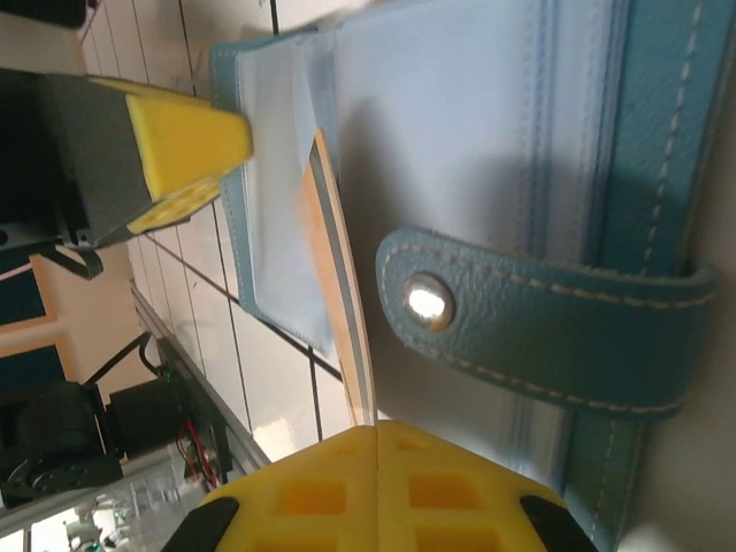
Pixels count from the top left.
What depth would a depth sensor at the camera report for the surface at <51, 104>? 15.8 centimeters from the camera.
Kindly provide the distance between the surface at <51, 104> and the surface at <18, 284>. Roughly 56.1 centimeters in a straight line.
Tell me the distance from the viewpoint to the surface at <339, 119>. Approximately 12.7 centimeters.
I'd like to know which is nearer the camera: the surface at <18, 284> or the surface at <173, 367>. The surface at <173, 367> is the nearer one.
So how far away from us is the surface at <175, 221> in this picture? The depth is 21.6 centimeters.
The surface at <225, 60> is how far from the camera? Somewhere near 16.3 centimeters.
